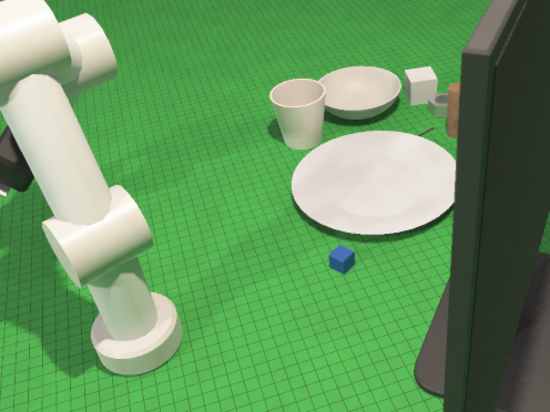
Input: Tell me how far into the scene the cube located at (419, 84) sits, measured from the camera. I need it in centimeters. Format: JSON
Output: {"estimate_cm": 100.3}
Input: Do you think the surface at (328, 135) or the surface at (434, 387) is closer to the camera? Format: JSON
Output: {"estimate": "surface at (434, 387)"}
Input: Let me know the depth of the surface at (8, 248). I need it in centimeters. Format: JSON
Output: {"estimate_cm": 88.3}
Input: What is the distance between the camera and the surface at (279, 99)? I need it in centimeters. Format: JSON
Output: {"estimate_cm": 97.2}
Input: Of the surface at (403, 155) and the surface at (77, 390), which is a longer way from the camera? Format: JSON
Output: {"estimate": "surface at (403, 155)"}
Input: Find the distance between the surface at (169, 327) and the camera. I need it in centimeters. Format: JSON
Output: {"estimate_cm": 69.4}
